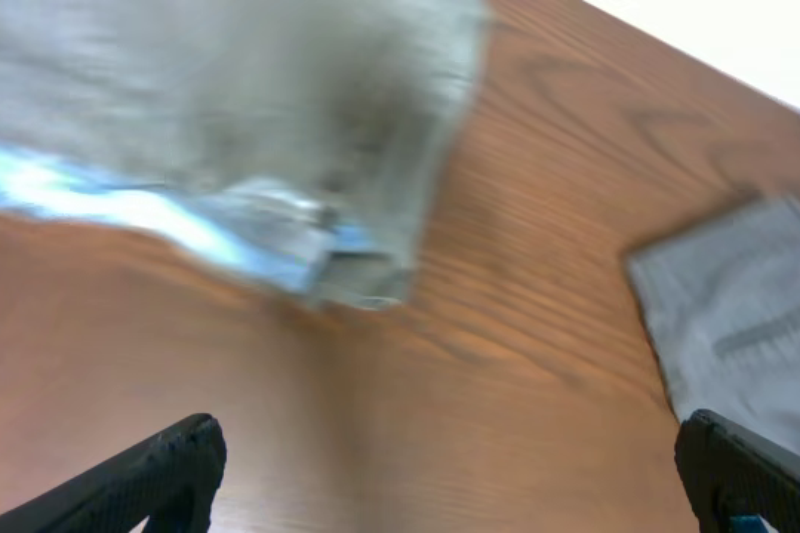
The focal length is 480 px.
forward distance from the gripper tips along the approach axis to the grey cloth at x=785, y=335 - 25.8 cm.
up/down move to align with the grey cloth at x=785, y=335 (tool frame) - Down by 15.1 cm.
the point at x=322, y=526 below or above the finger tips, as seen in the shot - Below.
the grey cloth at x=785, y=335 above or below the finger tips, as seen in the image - Above.
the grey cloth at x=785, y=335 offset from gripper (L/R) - Right by 27.3 cm.
